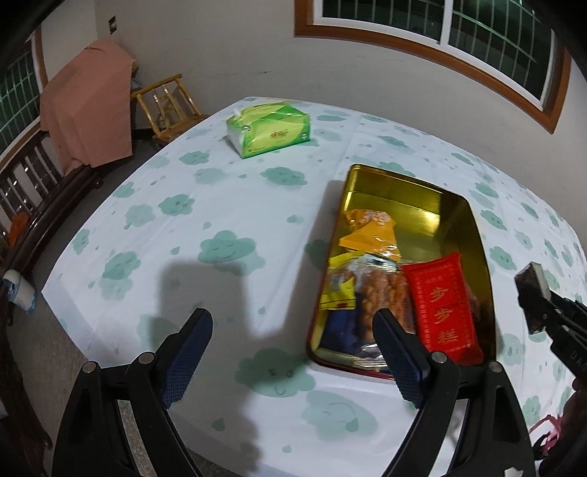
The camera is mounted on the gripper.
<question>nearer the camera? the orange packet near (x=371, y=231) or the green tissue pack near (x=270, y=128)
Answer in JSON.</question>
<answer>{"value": "orange packet"}</answer>
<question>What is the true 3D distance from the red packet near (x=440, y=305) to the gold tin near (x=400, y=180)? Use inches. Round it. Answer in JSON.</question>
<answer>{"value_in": 7}</answer>
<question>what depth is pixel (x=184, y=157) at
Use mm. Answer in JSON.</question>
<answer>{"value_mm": 374}</answer>
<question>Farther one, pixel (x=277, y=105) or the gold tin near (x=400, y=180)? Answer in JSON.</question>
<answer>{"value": "pixel (x=277, y=105)"}</answer>
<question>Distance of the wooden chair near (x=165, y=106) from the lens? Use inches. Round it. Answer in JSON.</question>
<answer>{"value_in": 47}</answer>
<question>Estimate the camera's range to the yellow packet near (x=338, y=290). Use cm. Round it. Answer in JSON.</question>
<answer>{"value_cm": 17}</answer>
